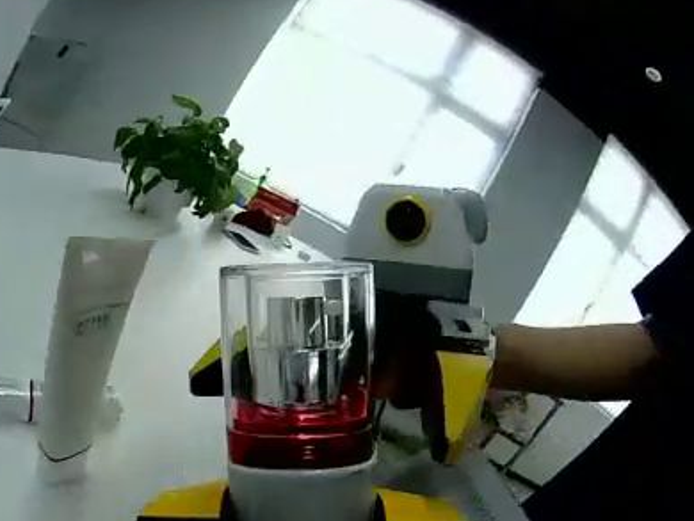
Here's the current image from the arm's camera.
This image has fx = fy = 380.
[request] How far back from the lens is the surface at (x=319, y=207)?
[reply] ~2.506 m.
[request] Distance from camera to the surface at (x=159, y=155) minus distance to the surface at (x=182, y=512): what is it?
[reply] ~0.787 m.
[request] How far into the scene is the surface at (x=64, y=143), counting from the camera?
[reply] ~2.301 m.
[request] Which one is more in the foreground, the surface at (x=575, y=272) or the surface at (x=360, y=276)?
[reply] The surface at (x=360, y=276).
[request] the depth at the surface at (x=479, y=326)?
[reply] ~0.171 m.
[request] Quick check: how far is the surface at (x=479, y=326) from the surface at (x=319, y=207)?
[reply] ~2.380 m.
